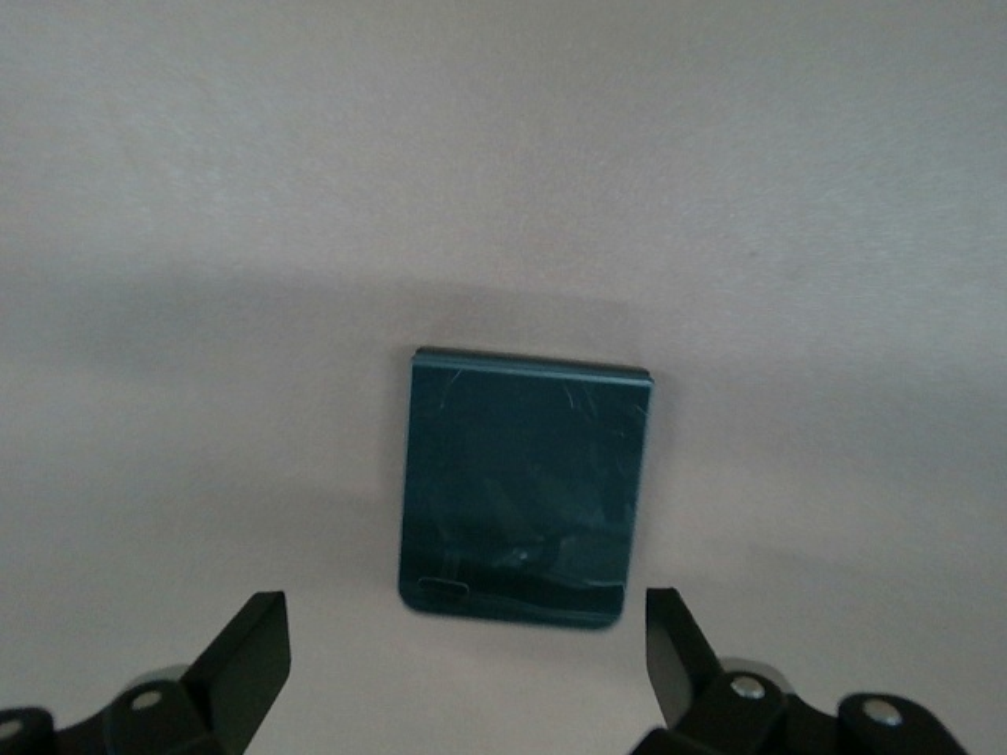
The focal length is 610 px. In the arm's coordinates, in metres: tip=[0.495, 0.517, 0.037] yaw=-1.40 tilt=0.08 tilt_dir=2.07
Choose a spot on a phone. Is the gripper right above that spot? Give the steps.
Phone: at (526, 488)
Spot straight below the gripper: (476, 566)
Gap right in the picture ≈ 0.015 m
Gap up in the picture ≈ 0.025 m
Picture right, in the arm's axes = (cos(yaw), sin(yaw)) = (cos(-1.40), sin(-1.40)) = (0.170, -0.985)
Picture up, in the arm's axes = (-sin(yaw), cos(yaw)) = (0.985, 0.170)
Move = gap right × picture right + gap up × picture up = 0.015 × (0.170, -0.985) + 0.025 × (0.985, 0.170) = (0.027, -0.011) m
New position = tip + move = (0.495, 0.517) + (0.027, -0.011) = (0.522, 0.506) m
Distance to move = √(0.027² + (-0.011)²) = 0.029 m
Lined up (within 0.02 m)? 0.029 ≥ 0.02, so no
